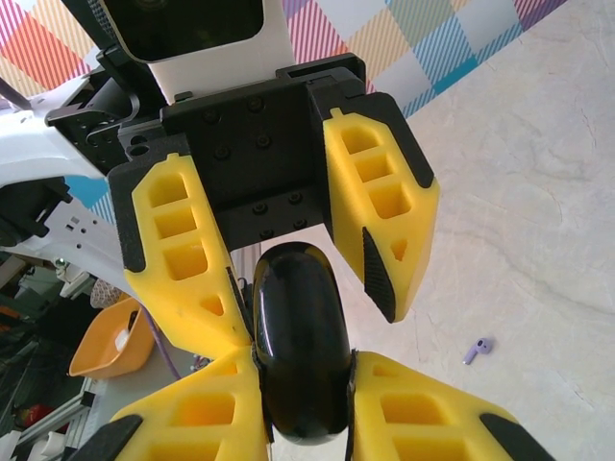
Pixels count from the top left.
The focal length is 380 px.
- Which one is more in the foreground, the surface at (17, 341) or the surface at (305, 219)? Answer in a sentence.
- The nearer one is the surface at (305, 219).
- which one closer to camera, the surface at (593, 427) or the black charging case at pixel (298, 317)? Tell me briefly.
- Should be the black charging case at pixel (298, 317).
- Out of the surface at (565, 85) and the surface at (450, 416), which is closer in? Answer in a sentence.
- That would be the surface at (450, 416).
